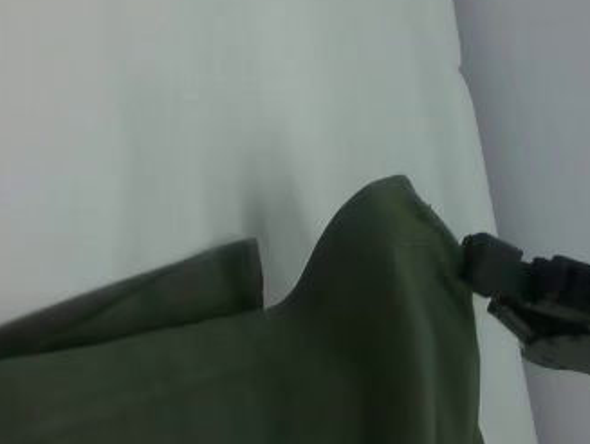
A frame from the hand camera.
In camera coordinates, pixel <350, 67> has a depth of 23.4 in.
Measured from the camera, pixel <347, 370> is 14.6 in away.
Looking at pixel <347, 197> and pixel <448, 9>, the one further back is pixel <448, 9>.
